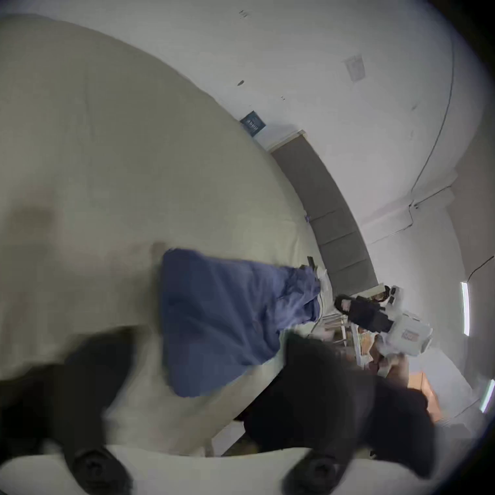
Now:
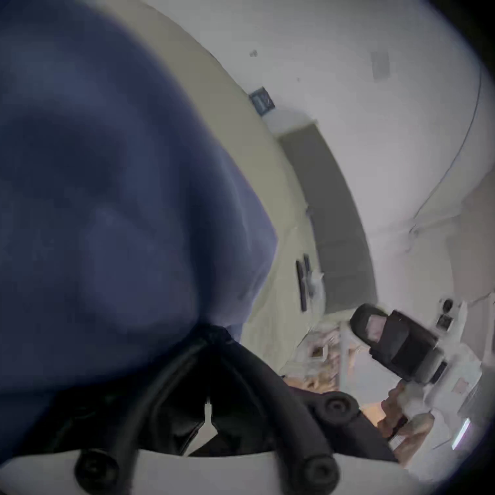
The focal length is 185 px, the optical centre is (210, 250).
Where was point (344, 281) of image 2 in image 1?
[346, 272]
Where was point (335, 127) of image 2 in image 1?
[320, 129]
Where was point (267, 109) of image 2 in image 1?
[258, 129]
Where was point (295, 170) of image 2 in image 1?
[291, 180]
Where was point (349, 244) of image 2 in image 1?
[346, 240]
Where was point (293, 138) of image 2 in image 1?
[284, 150]
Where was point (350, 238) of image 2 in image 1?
[346, 235]
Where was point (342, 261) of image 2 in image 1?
[341, 255]
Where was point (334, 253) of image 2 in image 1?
[334, 250]
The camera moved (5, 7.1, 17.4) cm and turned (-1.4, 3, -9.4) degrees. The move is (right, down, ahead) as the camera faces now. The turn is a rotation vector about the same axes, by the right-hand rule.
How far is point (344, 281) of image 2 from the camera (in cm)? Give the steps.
In image 1: (346, 272)
Lens distortion: too large to triangulate
Depth by eye ≈ 70.8 cm
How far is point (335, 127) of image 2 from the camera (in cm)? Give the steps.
In image 1: (320, 129)
Lens distortion: too large to triangulate
Depth by eye ≈ 97.3 cm
